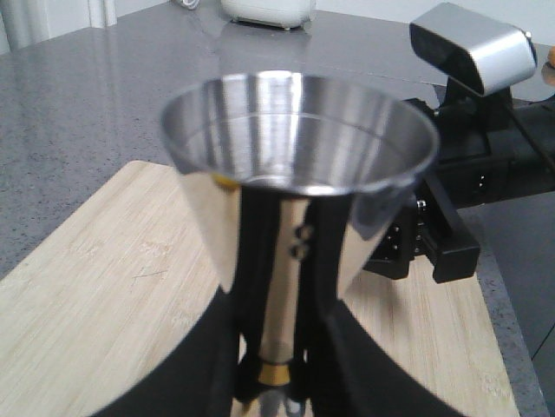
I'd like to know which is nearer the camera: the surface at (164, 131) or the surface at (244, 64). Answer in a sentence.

Pretty sure it's the surface at (164, 131).

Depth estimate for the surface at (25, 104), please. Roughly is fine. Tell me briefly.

About 0.48 m from the camera.

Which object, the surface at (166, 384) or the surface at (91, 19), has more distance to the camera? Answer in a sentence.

The surface at (91, 19) is the more distant one.

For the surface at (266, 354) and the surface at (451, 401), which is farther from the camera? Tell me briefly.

the surface at (451, 401)

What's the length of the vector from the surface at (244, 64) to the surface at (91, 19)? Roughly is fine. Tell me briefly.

Looks like 0.32 m.

